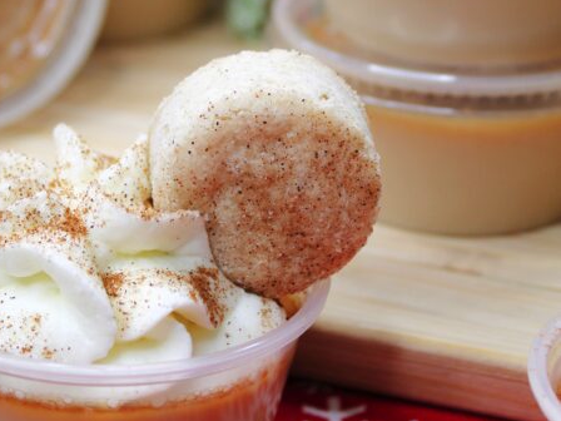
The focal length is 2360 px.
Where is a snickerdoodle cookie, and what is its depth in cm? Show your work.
Pixel: (268, 166)
Endpoints: (205, 65), (334, 271)
Span in pixels = √((334 − 205)² + (271 − 65)²) = 243 px
Actual span ≈ 3.4 cm
Distance from the camera = focal length × actual span / span in pixels = 2360 × 3.4 / 243 = 33.0 cm
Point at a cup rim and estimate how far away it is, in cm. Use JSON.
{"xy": [63, 372], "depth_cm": 31.8}
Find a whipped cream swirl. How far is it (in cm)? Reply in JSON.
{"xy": [77, 265], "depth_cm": 32.3}
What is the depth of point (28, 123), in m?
0.453
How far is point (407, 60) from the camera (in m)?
0.393
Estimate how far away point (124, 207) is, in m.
0.333
